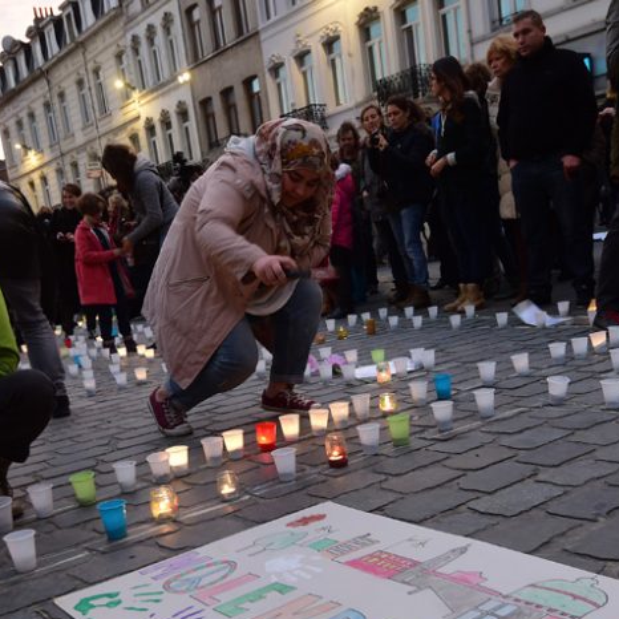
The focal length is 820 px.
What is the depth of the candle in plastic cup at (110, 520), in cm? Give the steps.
Opposite edges: (112, 498), (112, 542)
Real size ≈ 16.6 cm
Apparent size = 542 − 498 = 44 px
Depth = focal length × real size / apparent size = 820 × 16.6 / 44 = 309.4 cm
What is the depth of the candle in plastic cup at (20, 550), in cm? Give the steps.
Opposite edges: (20, 529), (20, 572)
Real size ≈ 15.4 cm
Apparent size = 572 − 529 = 43 px
Depth = focal length × real size / apparent size = 820 × 15.4 / 43 = 293.7 cm
